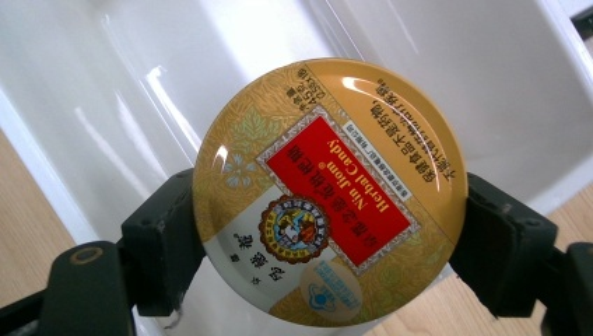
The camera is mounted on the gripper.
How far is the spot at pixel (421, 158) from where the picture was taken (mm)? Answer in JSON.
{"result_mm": 70}
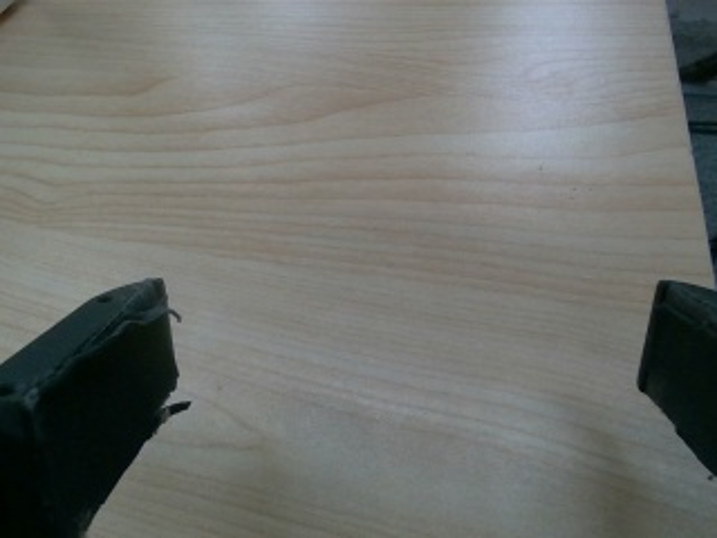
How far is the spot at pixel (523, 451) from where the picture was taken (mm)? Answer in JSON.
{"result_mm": 104}
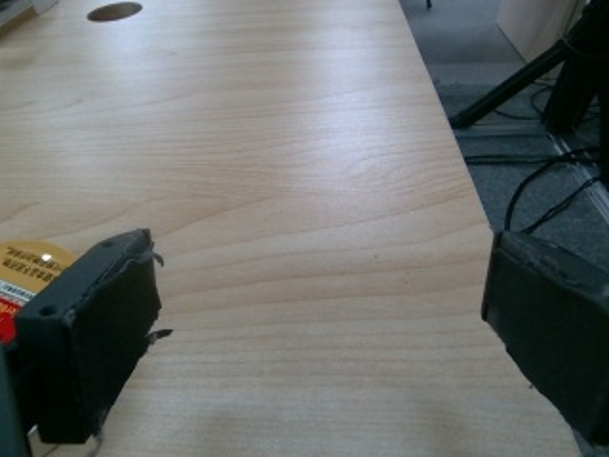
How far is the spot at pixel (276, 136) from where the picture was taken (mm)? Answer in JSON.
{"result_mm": 211}
